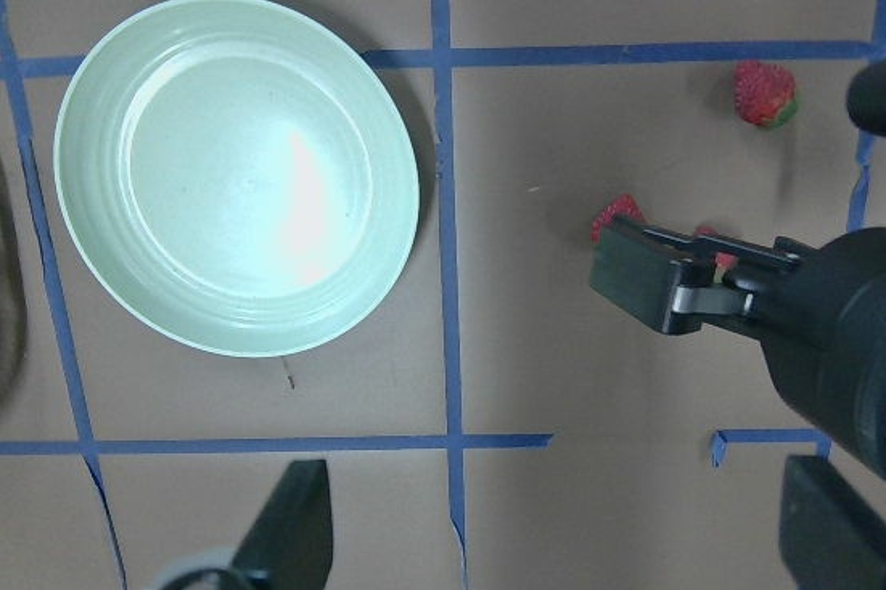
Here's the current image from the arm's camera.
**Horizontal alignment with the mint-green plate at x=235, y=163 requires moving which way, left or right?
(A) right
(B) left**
B

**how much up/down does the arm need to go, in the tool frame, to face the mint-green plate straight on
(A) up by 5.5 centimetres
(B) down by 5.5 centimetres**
A

